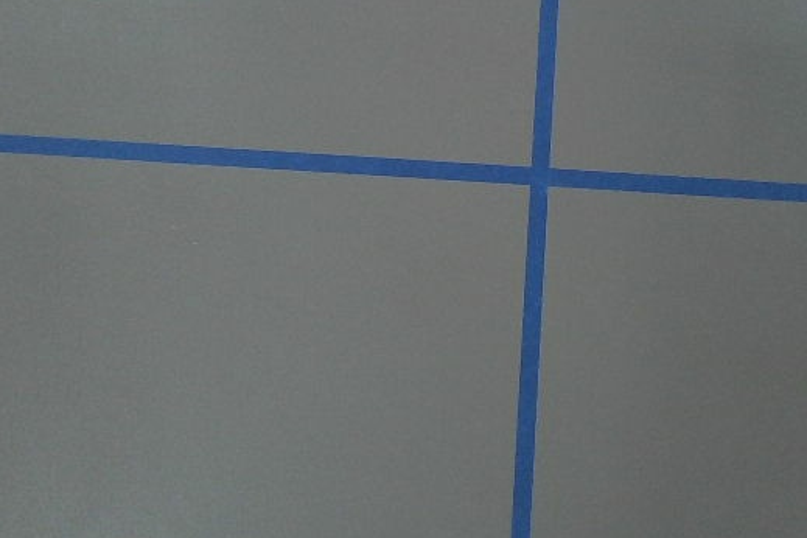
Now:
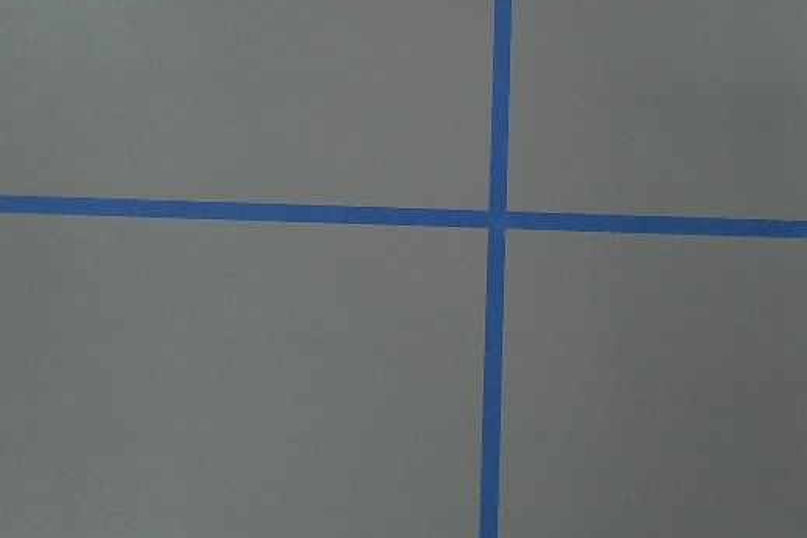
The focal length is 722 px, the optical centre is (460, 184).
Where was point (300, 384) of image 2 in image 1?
[334, 338]
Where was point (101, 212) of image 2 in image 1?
[133, 157]
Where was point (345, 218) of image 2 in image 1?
[384, 171]
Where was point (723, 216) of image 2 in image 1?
[772, 181]
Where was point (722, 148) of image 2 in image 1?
[773, 110]
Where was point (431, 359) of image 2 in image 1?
[468, 317]
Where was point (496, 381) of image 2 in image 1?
[534, 342]
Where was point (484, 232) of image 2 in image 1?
[525, 189]
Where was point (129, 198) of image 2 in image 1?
[162, 143]
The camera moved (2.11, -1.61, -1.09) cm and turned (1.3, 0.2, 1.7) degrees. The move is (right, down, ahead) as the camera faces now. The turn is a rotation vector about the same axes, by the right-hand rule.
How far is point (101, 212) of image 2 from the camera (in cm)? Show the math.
Same point in image 1: (133, 157)
Lens distortion: small
With the camera's turn undone = (133, 157) rotated by (-1.3, -0.2, -1.7) degrees = (130, 183)
Parallax in x = 130 - 101 = 29 px
Pixels from centre = 130 - 460 = -330 px
Depth = (focal length * move right - pixels from centre * move ahead) / parallax = (722 * 2.11 - (-330) * (-1.09)) / 29 = (1523.42 - 359.7) / 29 = 1163.72 / 29 = 40.1 cm
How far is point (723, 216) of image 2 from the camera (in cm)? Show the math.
Same point in image 1: (772, 181)
Lens distortion: small
With the camera's turn undone = (772, 181) rotated by (-1.3, -0.2, -1.7) degrees = (769, 188)
Parallax in x = 769 - 723 = 46 px
Pixels from centre = 769 - 460 = 309 px
Depth = (focal length * move right - pixels from centre * move ahead) / parallax = (722 * 2.11 - 309 * (-1.09)) / 46 = (1523.42 - (-336.81)) / 46 = 1860.23 / 46 = 40.4 cm
